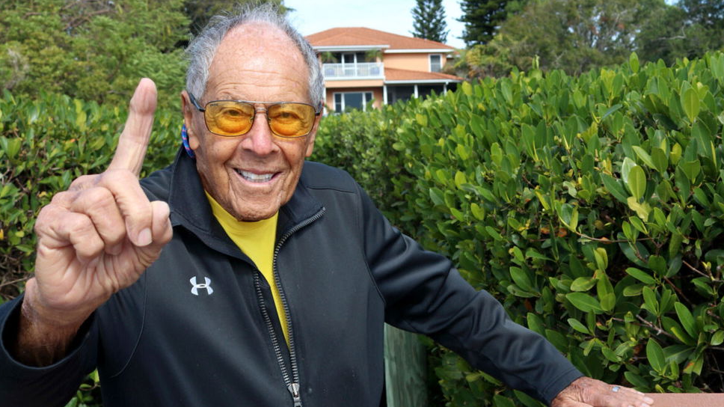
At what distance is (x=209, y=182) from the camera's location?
2230 millimetres

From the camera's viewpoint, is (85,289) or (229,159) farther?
(229,159)

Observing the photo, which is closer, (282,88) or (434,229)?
(282,88)

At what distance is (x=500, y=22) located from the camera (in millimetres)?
62884

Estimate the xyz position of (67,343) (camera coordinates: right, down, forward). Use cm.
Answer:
(-65, 31, 178)

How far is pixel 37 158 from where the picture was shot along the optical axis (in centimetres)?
400

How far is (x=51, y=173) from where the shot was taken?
410 centimetres

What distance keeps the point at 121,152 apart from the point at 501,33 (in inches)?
2095

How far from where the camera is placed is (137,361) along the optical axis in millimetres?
1992

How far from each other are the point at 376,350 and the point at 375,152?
398 centimetres

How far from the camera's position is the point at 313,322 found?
7.07 ft

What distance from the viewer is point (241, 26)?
7.46 ft

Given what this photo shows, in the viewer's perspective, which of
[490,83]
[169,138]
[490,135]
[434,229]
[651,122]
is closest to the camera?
[651,122]

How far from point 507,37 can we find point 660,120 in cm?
5024

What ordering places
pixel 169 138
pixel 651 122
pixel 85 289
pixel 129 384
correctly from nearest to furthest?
pixel 85 289, pixel 129 384, pixel 651 122, pixel 169 138

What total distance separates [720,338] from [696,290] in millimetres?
184

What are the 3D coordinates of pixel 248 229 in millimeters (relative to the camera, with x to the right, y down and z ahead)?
(-318, 73, 2262)

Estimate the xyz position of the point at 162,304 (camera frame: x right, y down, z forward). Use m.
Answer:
(-0.50, 0.25, 2.01)

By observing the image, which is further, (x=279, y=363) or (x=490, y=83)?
(x=490, y=83)

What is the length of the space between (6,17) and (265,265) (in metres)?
24.4

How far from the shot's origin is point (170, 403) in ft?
6.62

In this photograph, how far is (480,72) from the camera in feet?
168

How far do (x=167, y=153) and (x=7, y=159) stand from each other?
1459mm
